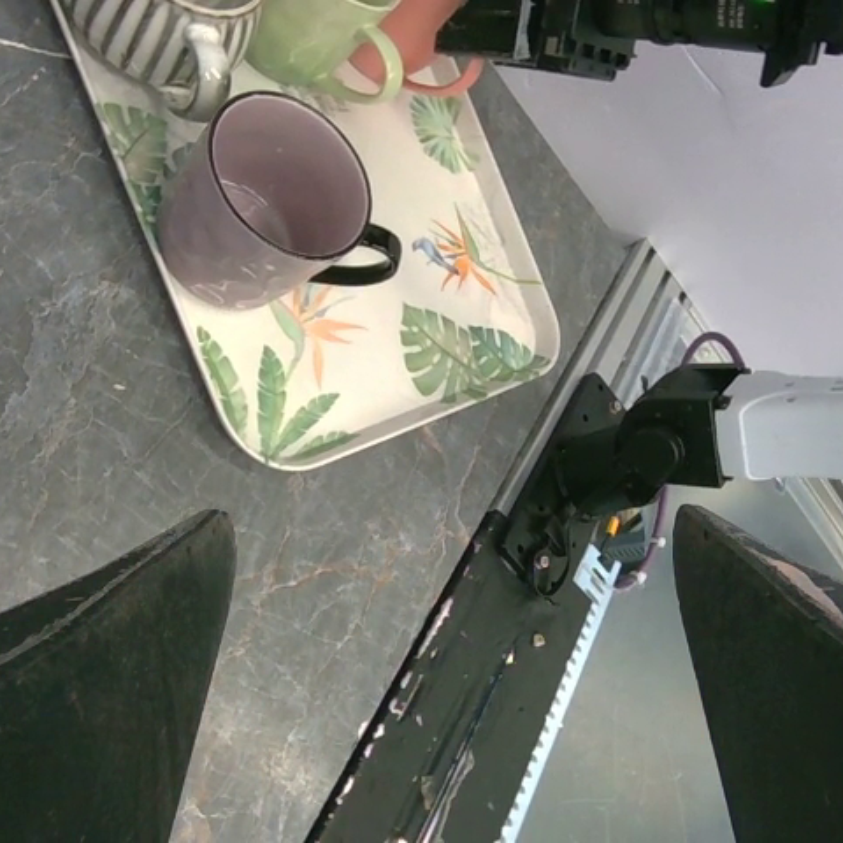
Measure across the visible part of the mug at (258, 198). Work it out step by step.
Actual span ≈ 10.8 cm
Edge pixels: (159, 218), (366, 177)
Span in the image = √((366 − 159)² + (218 − 177)²) = 211 px
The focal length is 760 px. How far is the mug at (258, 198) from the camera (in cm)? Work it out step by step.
Depth = focal length × actual span ÷ span in the image = 760 × 10.8 ÷ 211 = 38.9 cm
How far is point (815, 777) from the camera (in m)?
0.089
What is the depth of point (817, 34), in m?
0.339
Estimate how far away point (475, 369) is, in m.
0.553
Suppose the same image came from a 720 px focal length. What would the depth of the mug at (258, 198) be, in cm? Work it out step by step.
Depth = focal length × actual span ÷ span in the image = 720 × 10.8 ÷ 211 = 36.9 cm
